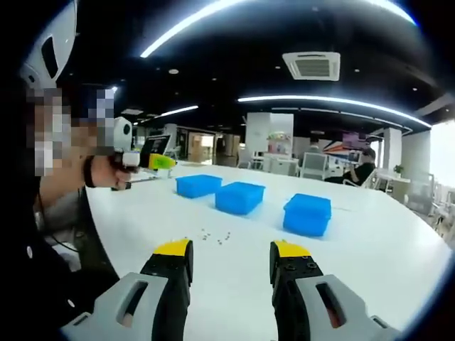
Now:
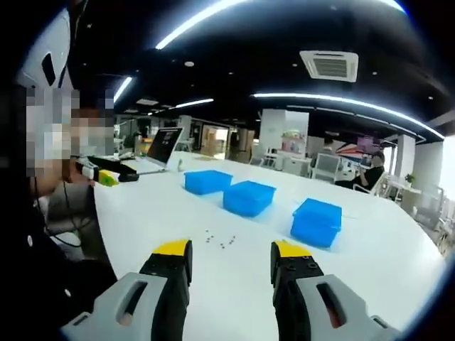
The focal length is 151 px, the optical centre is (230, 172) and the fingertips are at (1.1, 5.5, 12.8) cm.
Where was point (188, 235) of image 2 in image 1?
[184, 235]
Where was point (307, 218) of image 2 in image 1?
[298, 211]
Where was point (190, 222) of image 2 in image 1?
[185, 223]
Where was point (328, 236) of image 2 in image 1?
[320, 227]
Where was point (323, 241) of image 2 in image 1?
[314, 231]
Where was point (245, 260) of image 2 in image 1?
[242, 253]
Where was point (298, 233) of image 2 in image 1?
[290, 225]
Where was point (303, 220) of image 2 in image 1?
[294, 214]
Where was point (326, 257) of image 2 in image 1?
[320, 245]
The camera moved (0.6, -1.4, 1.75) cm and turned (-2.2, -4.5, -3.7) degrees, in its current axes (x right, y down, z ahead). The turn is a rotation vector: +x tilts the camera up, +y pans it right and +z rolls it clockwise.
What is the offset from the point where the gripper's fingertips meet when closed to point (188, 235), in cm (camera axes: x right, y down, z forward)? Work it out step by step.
Same point in image 1: (184, 235)
Lens distortion: small
Without the rotation = (184, 235) rotated by (2.2, 4.5, 3.7) degrees = (194, 224)
Disparity in y = 224 - 235 = -11 px
Pixels from centre = 224 - 172 = 52 px
Depth = (focal length * move down - pixels from centre * move ahead) / disparity = (151 * (-1.4) - 52 * 1.75) / (-11) = (-211.4 - 91) / (-11) = -302.4 / (-11) = 27.5 cm
Right of the camera: about -8.4 cm
Down from the camera: about 12.5 cm
Offset = (right, down, depth) - fingertips = (-8.4, 12.5, 27.5) - (1.1, 5.5, 12.8) = (-9.5, 7.0, 14.7) cm
Is that point where the fingertips would close? no
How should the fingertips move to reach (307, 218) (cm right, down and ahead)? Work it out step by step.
Same point in image 1: (298, 211)
Lens distortion: too large to triangulate
Estimated depth: about 28.8 cm
Right of the camera: about 16.9 cm
Down from the camera: about 10.0 cm
Offset = (right, down, depth) - fingertips = (16.9, 10.0, 28.8) - (1.1, 5.5, 12.8) = (15.8, 4.5, 16.0) cm
Is that point where the fingertips would close? no
